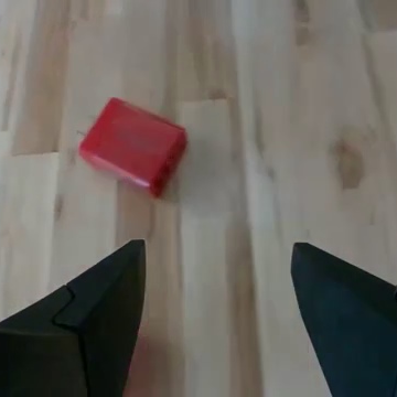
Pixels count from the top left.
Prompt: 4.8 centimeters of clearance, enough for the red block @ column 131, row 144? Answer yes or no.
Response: No

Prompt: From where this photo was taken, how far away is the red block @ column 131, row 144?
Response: About 22.2 centimeters from the camera.

